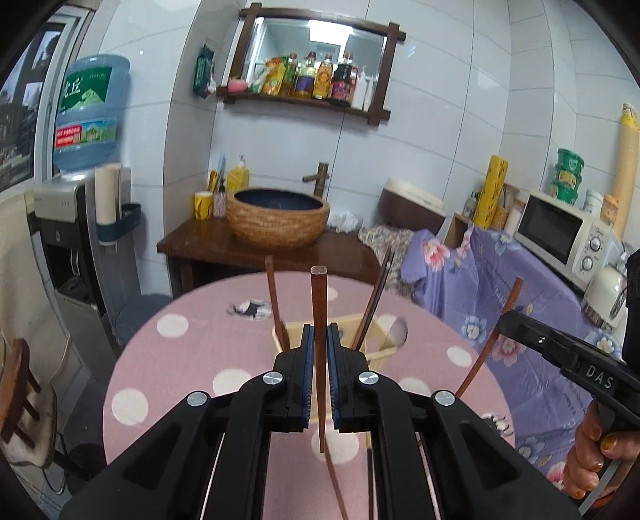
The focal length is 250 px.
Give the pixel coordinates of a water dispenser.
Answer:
(76,224)

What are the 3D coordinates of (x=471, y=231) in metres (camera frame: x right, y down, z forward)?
(0.708, -0.175, 0.984)

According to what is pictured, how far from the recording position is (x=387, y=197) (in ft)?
3.143

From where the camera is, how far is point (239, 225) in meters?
0.752

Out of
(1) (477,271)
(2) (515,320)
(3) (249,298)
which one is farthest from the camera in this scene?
(1) (477,271)

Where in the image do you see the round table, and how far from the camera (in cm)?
[192, 360], 36.7 cm

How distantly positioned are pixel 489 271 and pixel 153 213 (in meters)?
1.320

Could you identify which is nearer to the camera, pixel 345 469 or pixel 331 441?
pixel 345 469

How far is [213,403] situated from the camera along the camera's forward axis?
2.67 inches

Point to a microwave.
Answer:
[560,236]

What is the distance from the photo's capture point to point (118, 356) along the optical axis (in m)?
0.651

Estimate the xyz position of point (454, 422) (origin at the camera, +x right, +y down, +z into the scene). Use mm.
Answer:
(38, 44, 52)

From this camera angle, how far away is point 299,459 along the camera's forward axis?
10.20 inches

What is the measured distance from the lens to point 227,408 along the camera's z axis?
6.9cm

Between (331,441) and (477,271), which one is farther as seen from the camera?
(477,271)

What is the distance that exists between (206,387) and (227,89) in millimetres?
1079

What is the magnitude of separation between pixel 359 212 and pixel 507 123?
103.8cm

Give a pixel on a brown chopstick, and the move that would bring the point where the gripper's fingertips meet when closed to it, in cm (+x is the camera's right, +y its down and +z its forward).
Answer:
[319, 304], offset (0.0, -1.7, -1.0)

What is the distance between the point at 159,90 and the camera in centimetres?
50.6

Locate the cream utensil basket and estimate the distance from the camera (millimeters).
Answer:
[384, 352], 270 millimeters

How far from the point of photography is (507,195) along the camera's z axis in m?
0.882

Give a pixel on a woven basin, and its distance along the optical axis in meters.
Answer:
(278, 216), 0.714 meters
